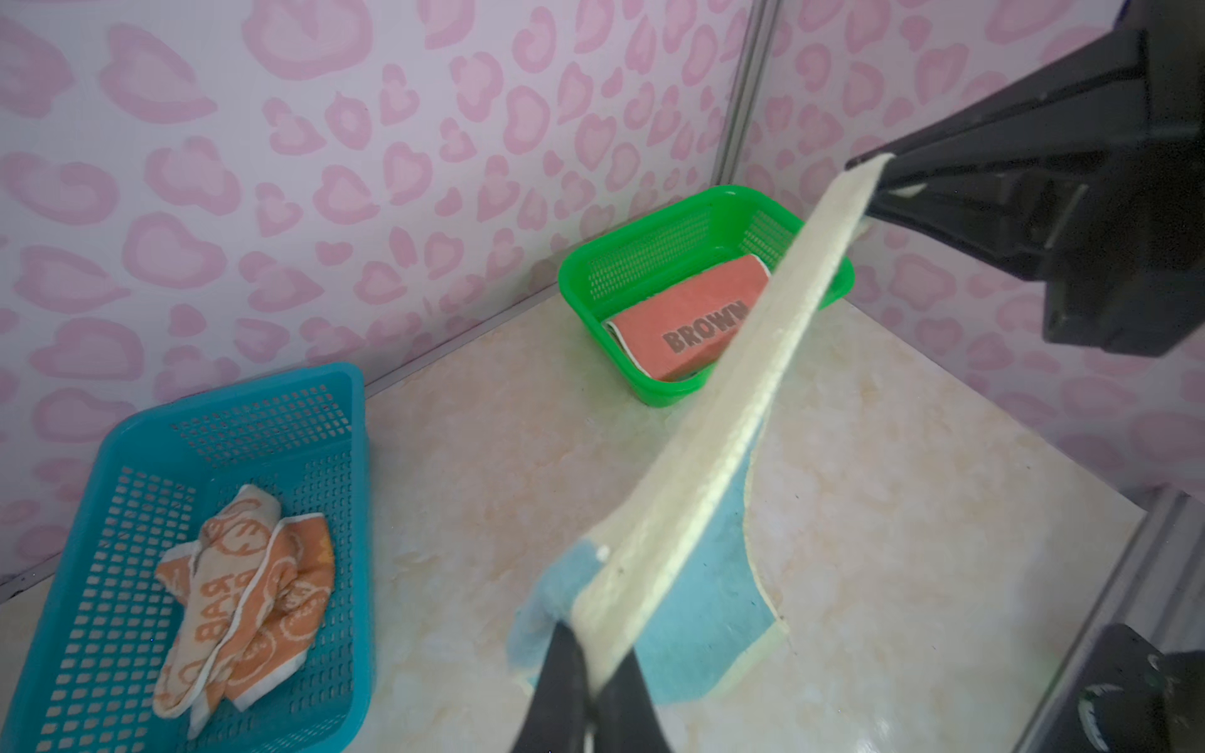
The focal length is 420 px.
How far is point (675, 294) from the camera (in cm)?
62.9
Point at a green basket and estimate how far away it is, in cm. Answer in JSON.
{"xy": [730, 221], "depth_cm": 71.3}
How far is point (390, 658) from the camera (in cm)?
42.5
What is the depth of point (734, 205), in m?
0.693
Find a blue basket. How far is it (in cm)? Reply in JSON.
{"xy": [273, 432], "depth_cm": 51.5}
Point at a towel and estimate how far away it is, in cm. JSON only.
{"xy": [248, 578], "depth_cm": 42.2}
